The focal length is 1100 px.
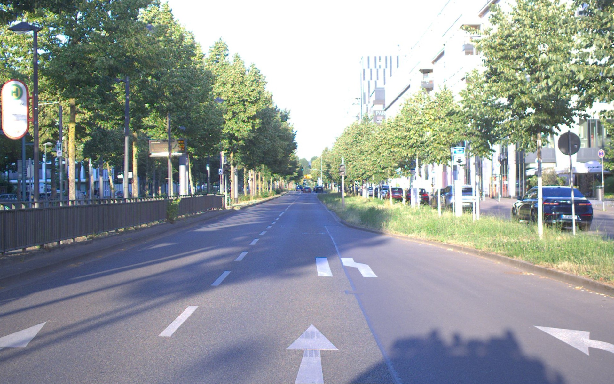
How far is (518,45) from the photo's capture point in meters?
27.5

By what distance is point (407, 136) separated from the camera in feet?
187

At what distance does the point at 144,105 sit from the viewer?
121 ft

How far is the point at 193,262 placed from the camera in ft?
75.6

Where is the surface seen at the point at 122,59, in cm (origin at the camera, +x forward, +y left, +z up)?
(2788, 465, 324)

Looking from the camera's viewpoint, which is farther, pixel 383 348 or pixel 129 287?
pixel 129 287

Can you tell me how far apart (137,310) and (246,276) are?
18.5ft

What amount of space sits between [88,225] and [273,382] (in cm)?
1719

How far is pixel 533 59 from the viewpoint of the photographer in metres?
27.1

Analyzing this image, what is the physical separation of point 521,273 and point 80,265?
27.8ft

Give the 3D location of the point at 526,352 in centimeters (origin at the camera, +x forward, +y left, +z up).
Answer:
(1068, -216, -159)

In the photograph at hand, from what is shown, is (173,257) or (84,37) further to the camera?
(84,37)

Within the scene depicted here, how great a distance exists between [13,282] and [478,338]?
783 centimetres

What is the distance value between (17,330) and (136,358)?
8.07 ft

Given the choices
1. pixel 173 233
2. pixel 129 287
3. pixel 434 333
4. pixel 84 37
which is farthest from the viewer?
pixel 173 233

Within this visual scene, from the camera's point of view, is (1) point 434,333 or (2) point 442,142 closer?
(1) point 434,333

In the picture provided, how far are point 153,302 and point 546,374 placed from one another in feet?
22.2

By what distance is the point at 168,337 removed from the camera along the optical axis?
1139 centimetres

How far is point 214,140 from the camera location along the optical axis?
57.4 metres

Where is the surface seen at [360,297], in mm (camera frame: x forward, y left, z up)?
(15941, -813, -1572)

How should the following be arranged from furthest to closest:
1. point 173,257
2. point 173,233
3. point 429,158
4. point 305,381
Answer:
point 429,158, point 173,233, point 173,257, point 305,381

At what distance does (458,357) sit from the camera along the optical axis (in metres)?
10.3

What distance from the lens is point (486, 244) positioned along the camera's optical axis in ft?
86.0
